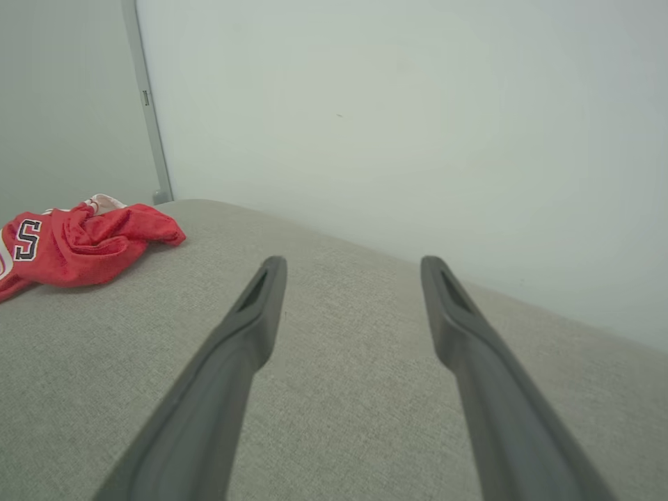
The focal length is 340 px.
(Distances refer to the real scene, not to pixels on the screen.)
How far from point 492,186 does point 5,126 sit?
95.5 centimetres

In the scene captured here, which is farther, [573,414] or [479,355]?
[573,414]

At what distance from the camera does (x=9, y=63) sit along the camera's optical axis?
667 mm

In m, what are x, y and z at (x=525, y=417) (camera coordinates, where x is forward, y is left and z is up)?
(0.059, -0.034, -0.030)

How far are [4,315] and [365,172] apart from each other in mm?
539

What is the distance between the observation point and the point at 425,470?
222 millimetres

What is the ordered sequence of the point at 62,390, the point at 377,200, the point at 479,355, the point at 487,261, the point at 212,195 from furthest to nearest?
the point at 212,195, the point at 377,200, the point at 487,261, the point at 62,390, the point at 479,355

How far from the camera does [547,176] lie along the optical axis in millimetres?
473

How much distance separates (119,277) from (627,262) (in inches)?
26.40

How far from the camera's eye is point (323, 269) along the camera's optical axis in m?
0.439

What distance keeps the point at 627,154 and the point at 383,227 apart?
0.388 metres

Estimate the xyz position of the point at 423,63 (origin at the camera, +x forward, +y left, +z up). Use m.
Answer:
(0.513, -0.138, 0.290)

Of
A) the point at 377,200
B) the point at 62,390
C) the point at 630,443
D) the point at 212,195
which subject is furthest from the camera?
the point at 212,195

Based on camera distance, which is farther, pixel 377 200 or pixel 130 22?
pixel 130 22

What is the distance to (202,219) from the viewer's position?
57.6 centimetres

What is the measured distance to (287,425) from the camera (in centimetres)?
25.0

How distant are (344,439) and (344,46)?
0.586m

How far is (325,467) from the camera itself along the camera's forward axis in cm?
22.5

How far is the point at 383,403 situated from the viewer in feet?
0.868

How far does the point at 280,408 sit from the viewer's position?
261mm

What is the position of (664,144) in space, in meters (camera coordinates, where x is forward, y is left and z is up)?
(0.387, -0.410, 0.132)

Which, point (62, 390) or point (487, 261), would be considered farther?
point (487, 261)

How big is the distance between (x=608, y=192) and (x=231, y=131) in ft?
2.444
